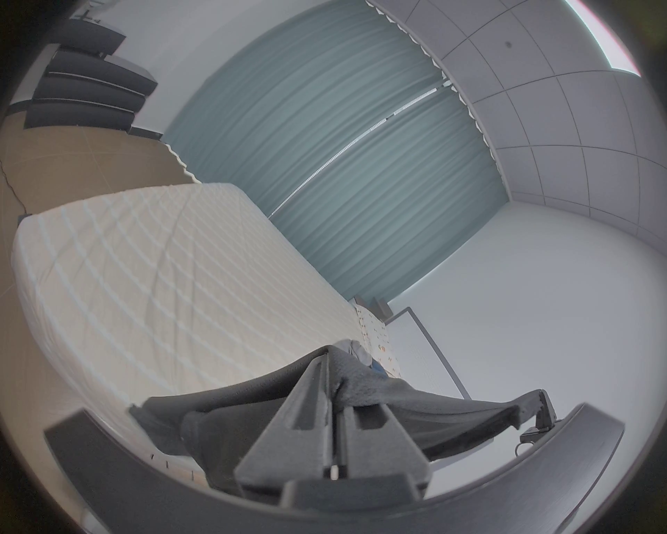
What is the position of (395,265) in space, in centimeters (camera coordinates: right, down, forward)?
(72.6, -1.8, 202.0)

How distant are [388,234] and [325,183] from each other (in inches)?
33.37

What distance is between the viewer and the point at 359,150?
1.530 metres

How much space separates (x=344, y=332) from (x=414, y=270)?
132.6cm

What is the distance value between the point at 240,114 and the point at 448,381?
2906 mm

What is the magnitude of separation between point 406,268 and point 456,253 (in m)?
0.672

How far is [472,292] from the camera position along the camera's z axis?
1.448 m

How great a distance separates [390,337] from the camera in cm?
172.8

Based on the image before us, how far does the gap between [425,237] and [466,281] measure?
667 mm

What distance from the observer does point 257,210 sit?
1324 mm

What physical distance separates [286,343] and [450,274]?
191.4 cm

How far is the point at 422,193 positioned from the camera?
1712 millimetres

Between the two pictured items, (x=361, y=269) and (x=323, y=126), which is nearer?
(x=323, y=126)

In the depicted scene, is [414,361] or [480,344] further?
[414,361]

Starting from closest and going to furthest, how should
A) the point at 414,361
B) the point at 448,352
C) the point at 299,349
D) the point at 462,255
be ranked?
the point at 299,349 < the point at 448,352 < the point at 414,361 < the point at 462,255

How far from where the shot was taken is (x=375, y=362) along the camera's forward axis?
102.4cm

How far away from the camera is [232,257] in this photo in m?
0.715

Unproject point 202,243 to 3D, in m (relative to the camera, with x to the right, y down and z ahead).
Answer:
(-0.503, -0.091, 0.601)

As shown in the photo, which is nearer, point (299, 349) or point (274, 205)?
point (299, 349)

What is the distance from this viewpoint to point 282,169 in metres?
1.555

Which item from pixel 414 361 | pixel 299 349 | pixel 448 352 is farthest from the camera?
pixel 414 361

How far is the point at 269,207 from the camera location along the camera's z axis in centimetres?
169.0

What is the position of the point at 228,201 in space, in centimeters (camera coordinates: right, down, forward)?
(-65.6, -40.9, 99.3)
